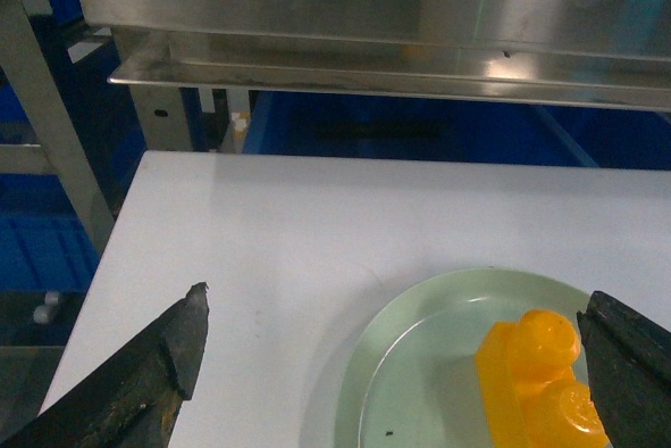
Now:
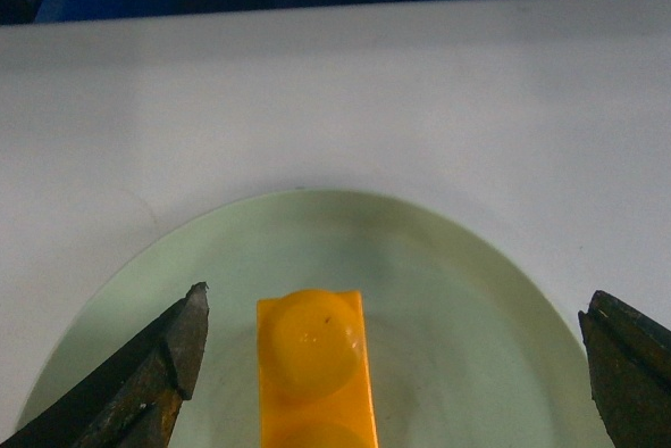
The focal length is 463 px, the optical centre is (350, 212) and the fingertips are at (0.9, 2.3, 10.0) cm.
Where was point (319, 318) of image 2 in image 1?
[556, 321]
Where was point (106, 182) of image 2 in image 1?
[341, 257]
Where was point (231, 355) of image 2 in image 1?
[448, 374]
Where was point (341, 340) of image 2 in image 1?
[571, 333]
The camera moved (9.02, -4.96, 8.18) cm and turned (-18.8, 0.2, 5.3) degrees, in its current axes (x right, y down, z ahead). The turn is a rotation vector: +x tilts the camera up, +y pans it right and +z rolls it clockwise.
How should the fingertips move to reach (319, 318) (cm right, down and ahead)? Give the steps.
In image 1: (556, 321)
Lens distortion: small
With the camera's turn undone = (556, 321) rotated by (18.8, -0.2, -5.3) degrees = (553, 148)
Disparity in x = 553 - 319 = 234 px
Pixels from centre = 553 - 350 = 203 px
Depth = (focal length * move right - pixels from centre * move ahead) / disparity = (463 * 9.02 - 203 * 8.18) / 234 = (4176.26 - 1660.54) / 234 = 2515.72 / 234 = 10.8 cm
Right of the camera = (x - centre x) * depth / focal length = (319 - 350) * 10.8 / 463 = -0.7 cm
Down from the camera = (y - centre y) * depth / focal length = (318 - 212) * 10.8 / 463 = 2.5 cm
From the fingertips = (right, down, depth) - fingertips = (-0.7, 2.5, 10.8) - (0.9, 2.3, 10.0) = (-1.6, 0.2, 0.8) cm
Between the fingers? maybe
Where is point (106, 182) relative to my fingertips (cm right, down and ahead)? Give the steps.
In image 1: (341, 257)
Lens distortion: small
With the camera's turn undone = (341, 257) rotated by (18.8, -0.2, -5.3) degrees = (336, 104)
Disparity in x = 336 - 106 = 230 px
Pixels from centre = 336 - 350 = -14 px
Depth = (focal length * move right - pixels from centre * move ahead) / disparity = (463 * 9.02 - (-14) * 8.18) / 230 = (4176.26 - (-114.52)) / 230 = 4290.78 / 230 = 18.7 cm
Right of the camera = (x - centre x) * depth / focal length = (106 - 350) * 18.7 / 463 = -9.9 cm
Down from the camera = (y - centre y) * depth / focal length = (182 - 212) * 18.7 / 463 = -1.2 cm
From the fingertips = (right, down, depth) - fingertips = (-9.9, -1.2, 18.7) - (0.9, 2.3, 10.0) = (-10.8, -3.5, 8.7) cm
Between the fingers? no
